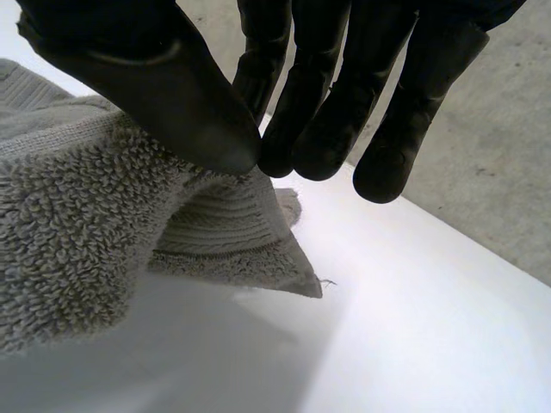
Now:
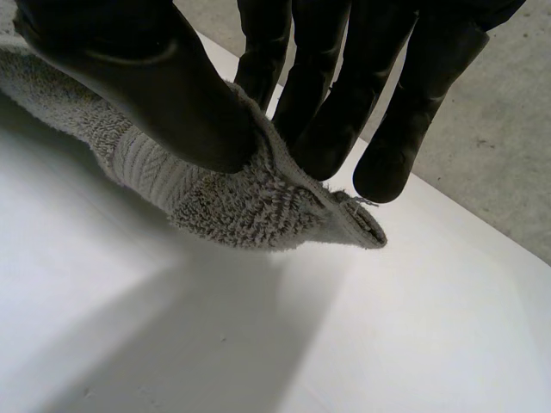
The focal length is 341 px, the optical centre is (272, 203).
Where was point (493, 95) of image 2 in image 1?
[490, 124]
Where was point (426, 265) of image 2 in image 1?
[427, 316]
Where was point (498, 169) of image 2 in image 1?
[500, 197]
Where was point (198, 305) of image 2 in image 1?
[177, 402]
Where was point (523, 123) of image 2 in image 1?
[522, 151]
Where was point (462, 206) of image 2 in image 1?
[466, 235]
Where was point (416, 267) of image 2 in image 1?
[416, 320]
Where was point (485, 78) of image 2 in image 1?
[481, 107]
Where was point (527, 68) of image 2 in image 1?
[522, 96]
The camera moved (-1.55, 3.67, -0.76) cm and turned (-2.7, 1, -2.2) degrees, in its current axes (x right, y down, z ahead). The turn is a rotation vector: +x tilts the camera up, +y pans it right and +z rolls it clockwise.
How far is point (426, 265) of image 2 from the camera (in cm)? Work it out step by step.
In image 1: (427, 316)
Lens distortion: small
With the camera's turn undone = (427, 316) rotated by (2.7, -1, 2.2) degrees = (414, 303)
Shift in y = 303 - 265 = 38 px
Pixels from centre = 303 - 203 = 100 px
Depth = (focal length × move down - pixels from centre × move ahead) / shift = (341 × 3.67 - 100 × (-0.76)) / 38 = (1251.47 - (-76)) / 38 = 1327.47 / 38 = 34.9 cm
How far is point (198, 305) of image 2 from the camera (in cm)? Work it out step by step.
In image 1: (177, 402)
Lens distortion: small
With the camera's turn undone = (177, 402) rotated by (2.7, -1, 2.2) degrees = (166, 378)
Shift in y = 378 - 305 = 73 px
Pixels from centre = 378 - 203 = 175 px
Depth = (focal length × move down - pixels from centre × move ahead) / shift = (341 × 3.67 - 175 × (-0.76)) / 73 = (1251.47 - (-133)) / 73 = 1384.47 / 73 = 19.0 cm
